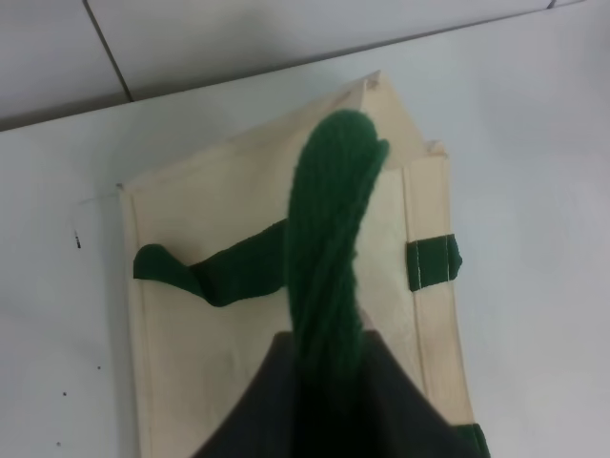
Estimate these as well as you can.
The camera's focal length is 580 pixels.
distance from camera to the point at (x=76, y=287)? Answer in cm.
I'd estimate 45 cm.
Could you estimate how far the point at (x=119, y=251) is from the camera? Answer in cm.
About 46 cm.
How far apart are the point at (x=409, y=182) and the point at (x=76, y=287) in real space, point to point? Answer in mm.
It comes to 271 mm.
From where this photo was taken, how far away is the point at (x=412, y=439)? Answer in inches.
Roughly 3 in.
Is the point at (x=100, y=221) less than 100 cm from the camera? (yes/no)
yes
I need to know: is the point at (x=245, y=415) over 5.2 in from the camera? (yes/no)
no
